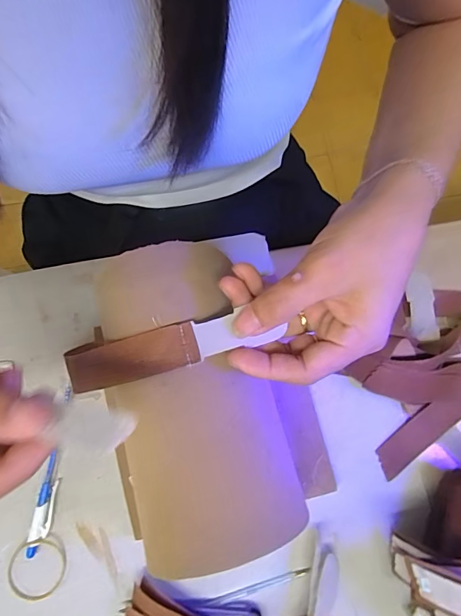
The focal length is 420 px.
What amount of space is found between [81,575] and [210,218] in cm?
32.1

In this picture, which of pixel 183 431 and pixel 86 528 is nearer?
pixel 183 431

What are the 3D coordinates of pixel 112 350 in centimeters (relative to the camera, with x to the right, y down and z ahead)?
(-7.0, 2.5, 25.0)

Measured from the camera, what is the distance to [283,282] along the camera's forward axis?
0.705ft

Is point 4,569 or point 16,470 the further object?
point 4,569

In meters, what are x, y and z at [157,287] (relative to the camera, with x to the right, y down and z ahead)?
(-0.043, -0.012, 0.248)

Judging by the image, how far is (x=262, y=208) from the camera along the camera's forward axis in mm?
429

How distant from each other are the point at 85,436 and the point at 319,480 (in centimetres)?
21.9

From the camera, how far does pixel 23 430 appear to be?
0.167 m

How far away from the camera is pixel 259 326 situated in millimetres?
226

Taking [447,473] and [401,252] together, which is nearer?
[401,252]

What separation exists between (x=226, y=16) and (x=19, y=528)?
378 mm

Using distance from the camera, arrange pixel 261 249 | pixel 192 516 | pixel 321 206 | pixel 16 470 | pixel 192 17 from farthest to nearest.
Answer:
pixel 321 206, pixel 261 249, pixel 192 516, pixel 192 17, pixel 16 470

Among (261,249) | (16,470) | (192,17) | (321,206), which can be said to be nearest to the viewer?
(16,470)

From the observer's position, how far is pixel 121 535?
1.087ft

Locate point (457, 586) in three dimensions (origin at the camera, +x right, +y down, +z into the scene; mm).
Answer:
(132, 162, 244)

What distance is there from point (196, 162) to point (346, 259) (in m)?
0.108

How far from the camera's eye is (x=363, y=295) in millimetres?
209

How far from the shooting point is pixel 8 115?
0.739 feet

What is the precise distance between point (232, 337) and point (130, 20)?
0.163 m

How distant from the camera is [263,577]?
1.048 feet

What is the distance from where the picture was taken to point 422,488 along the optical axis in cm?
33.5

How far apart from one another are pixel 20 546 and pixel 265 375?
26.1 centimetres
